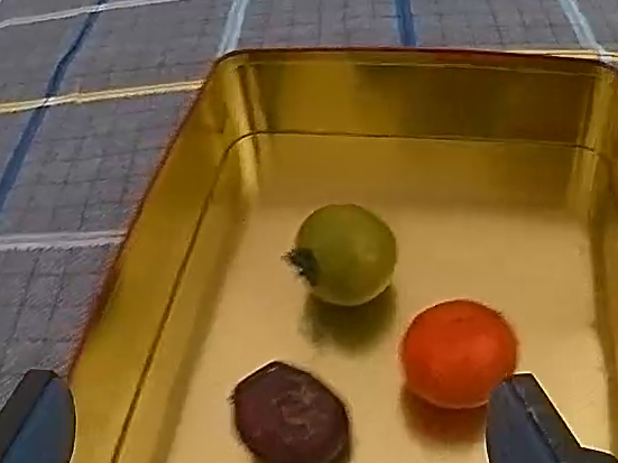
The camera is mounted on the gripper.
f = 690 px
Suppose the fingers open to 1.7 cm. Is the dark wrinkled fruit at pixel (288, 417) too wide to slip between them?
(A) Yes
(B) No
(A) Yes
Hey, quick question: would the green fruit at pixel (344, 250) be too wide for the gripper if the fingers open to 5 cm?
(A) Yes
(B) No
(B) No
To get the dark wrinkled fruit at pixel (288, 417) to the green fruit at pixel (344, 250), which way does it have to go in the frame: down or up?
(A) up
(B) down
(A) up
